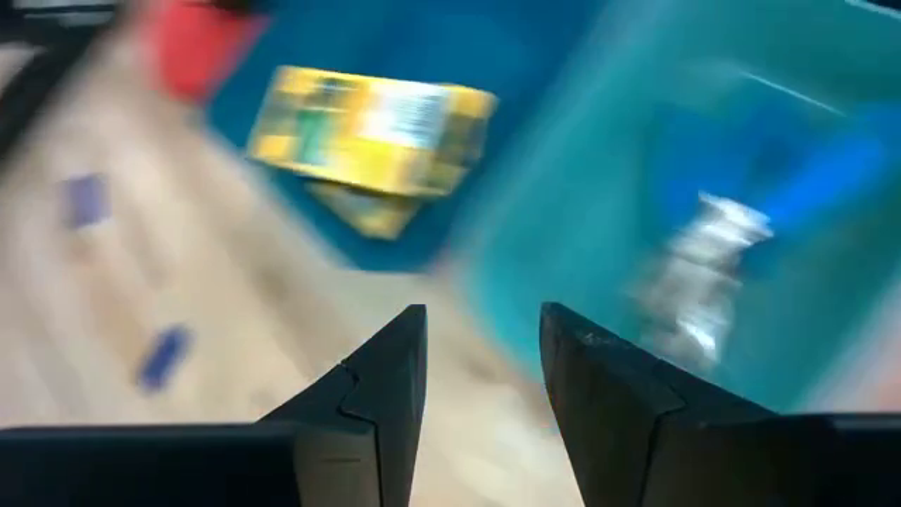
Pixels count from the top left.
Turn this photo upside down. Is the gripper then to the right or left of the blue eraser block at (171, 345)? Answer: left
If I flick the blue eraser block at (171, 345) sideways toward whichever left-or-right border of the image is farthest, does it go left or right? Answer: right
